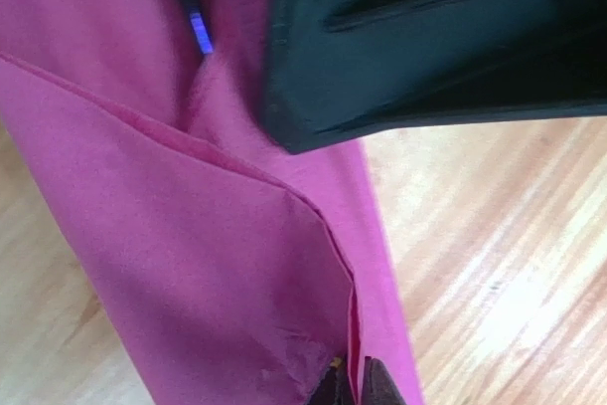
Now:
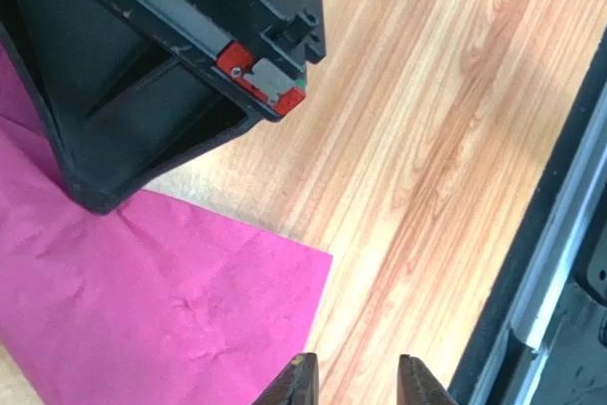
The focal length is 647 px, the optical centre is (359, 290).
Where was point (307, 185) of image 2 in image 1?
[571, 134]
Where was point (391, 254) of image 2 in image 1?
out of view
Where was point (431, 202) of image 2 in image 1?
out of view
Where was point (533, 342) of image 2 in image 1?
out of view
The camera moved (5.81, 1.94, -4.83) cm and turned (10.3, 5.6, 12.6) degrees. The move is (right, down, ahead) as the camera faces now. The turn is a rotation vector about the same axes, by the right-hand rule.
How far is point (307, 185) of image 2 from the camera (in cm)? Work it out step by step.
Match in image 1: (571, 134)
Lens distortion: small
Without the rotation = (571, 134) rotated by (-10.3, -5.6, -12.6) degrees = (474, 222)
Disparity in x = 474 - 307 = 167 px
Pixels from centre = 474 - 359 = 115 px
Depth = (focal length × move right - pixels from centre × move ahead) / disparity = (647 × 5.81 - 115 × (-4.83)) / 167 = (3759.07 - (-555.45)) / 167 = 4314.52 / 167 = 25.8 cm
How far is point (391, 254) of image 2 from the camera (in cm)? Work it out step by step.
Match in image 1: out of view, so can't triangulate
Estimated depth ≈ 28.7 cm
